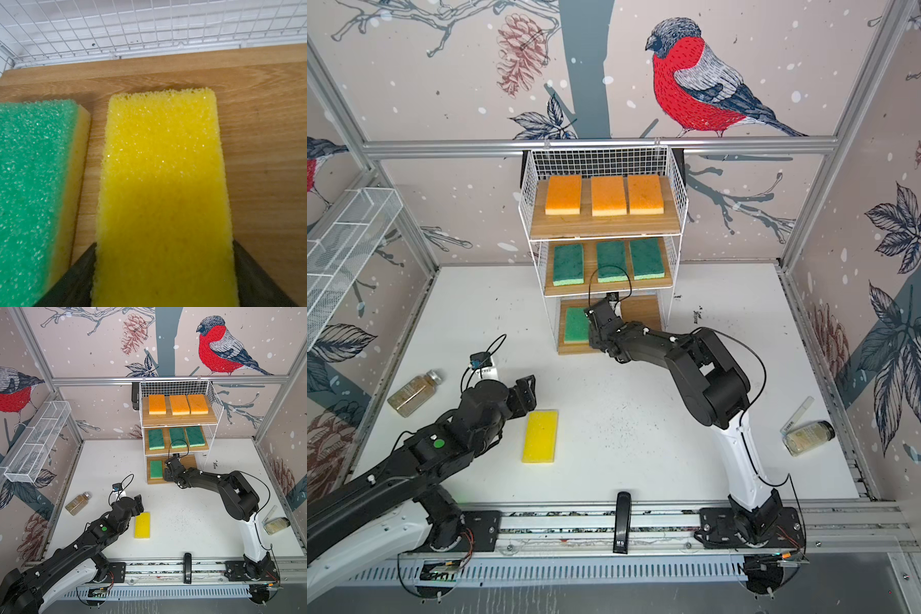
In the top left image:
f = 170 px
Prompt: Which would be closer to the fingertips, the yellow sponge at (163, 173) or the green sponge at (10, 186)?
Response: The yellow sponge.

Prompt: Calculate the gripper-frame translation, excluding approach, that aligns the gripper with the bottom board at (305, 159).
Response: 90 mm right, 34 mm up.

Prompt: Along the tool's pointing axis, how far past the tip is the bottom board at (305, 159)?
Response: 32 mm.

